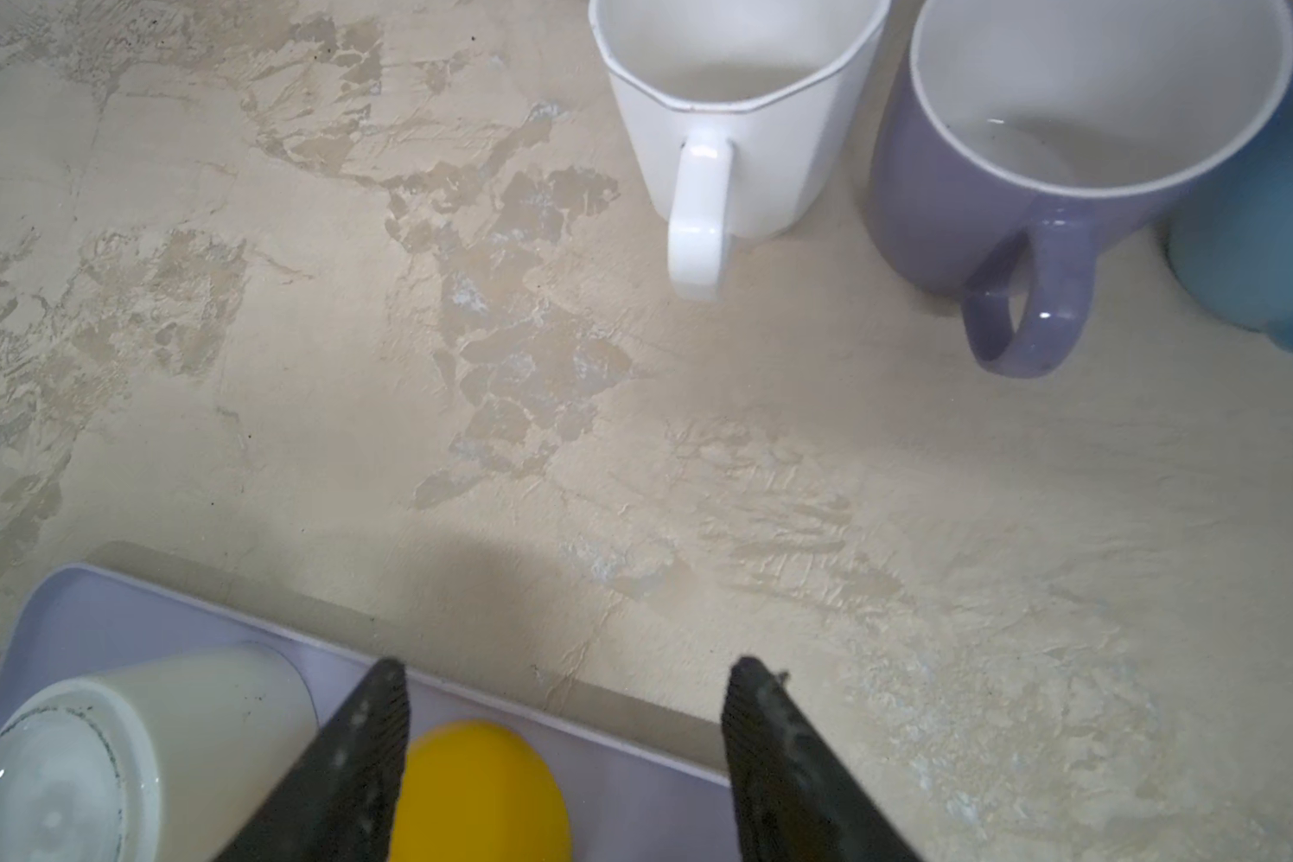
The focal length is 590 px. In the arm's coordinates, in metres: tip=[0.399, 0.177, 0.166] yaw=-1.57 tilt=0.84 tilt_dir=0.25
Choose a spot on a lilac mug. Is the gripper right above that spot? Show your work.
Lilac mug: at (1104, 41)
Where the gripper would land: (663, 632)
Error right in the image ~ 0.163 m
Error up in the image ~ 0.175 m
Image right, in the arm's axes = (cos(yaw), sin(yaw)) = (cos(-1.57), sin(-1.57)) = (0.001, -1.000)
Image up, in the arm's axes = (-sin(yaw), cos(yaw)) = (1.000, 0.001)
Move = error right * image right + error up * image up = 0.163 * (0.001, -1.000) + 0.175 * (1.000, 0.001) = (0.175, -0.163) m
Goal = tip + move = (0.399, 0.177) + (0.175, -0.163) = (0.574, 0.014) m
Distance to move = sqrt(0.175**2 + (-0.163)**2) = 0.239 m
Lined up (within 0.02 m)? 0.239 >= 0.02, so no
